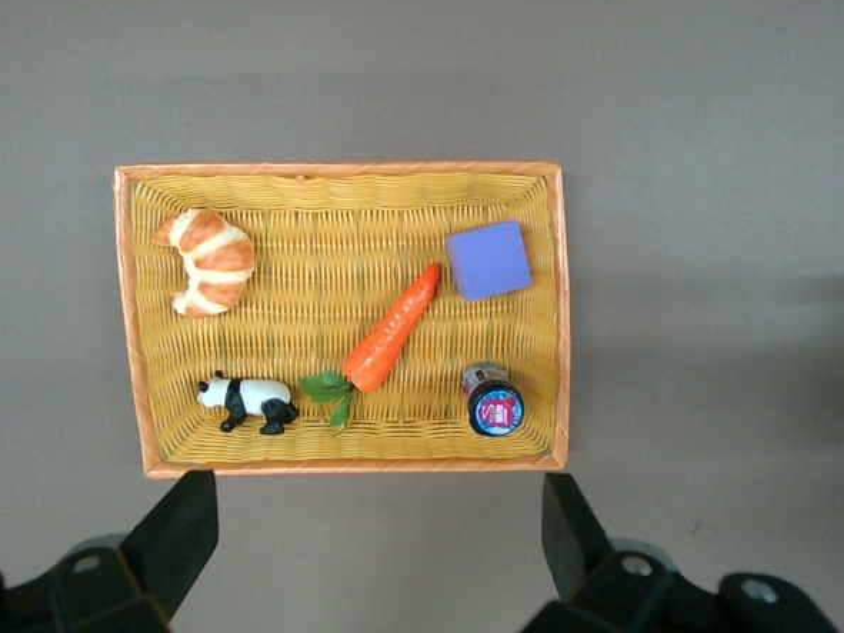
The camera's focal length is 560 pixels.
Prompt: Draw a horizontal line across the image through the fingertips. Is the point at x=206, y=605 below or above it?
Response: Below

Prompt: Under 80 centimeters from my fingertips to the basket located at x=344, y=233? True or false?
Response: True

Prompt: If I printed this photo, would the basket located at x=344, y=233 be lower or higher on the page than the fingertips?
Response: Higher

